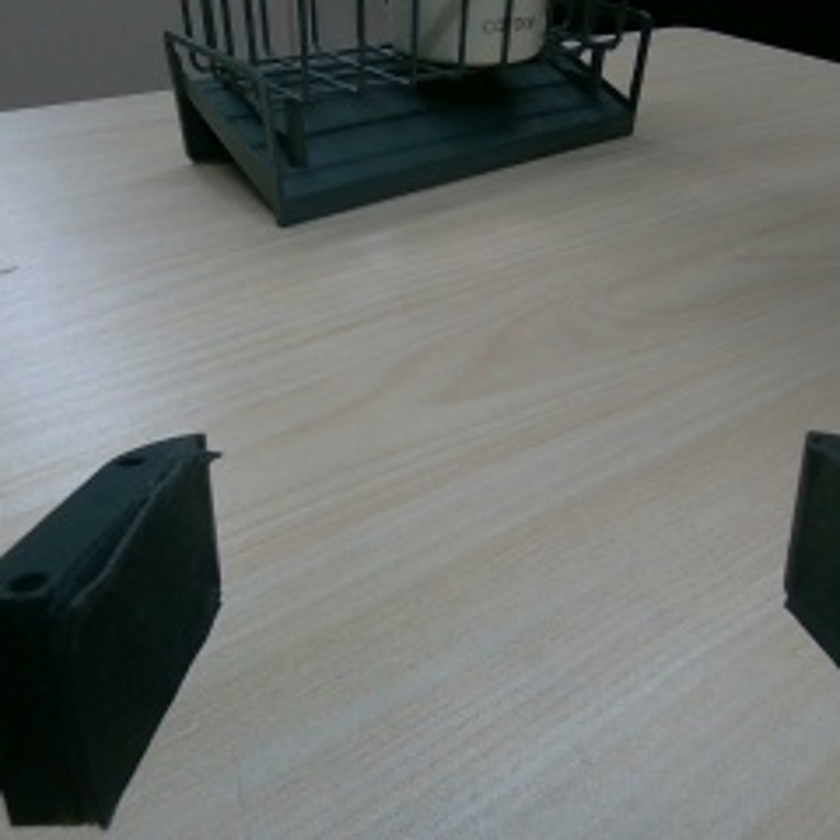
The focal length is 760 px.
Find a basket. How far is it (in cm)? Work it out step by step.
Location: (404, 96)
Edges: (180, 113), (635, 113)
Apparent size = 635 - 180 = 455 px
Actual size ≈ 24.5 cm
Distance = focal length × actual size / apparent size = 760 × 24.5 / 455 = 40.9 cm
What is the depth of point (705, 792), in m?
0.143
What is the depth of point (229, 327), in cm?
26.3
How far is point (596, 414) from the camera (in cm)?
23.3
